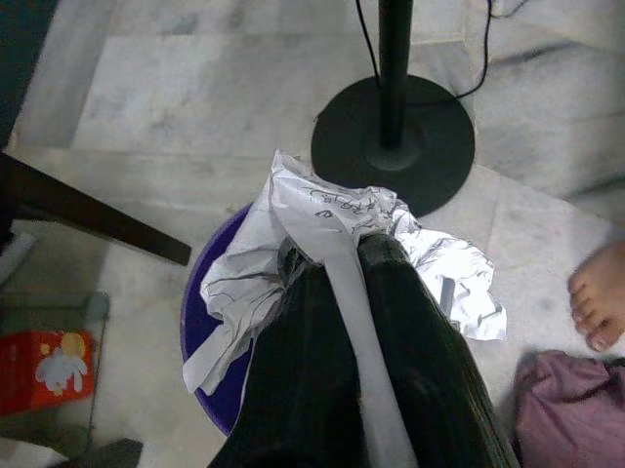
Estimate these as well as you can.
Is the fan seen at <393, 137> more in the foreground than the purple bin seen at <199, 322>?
No.
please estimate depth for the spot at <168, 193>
Roughly 77.4 centimetres from the viewpoint.
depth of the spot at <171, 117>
That's 81.6 centimetres.
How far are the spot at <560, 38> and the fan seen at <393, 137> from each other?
approx 38.8 centimetres
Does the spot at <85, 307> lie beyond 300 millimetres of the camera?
Yes.
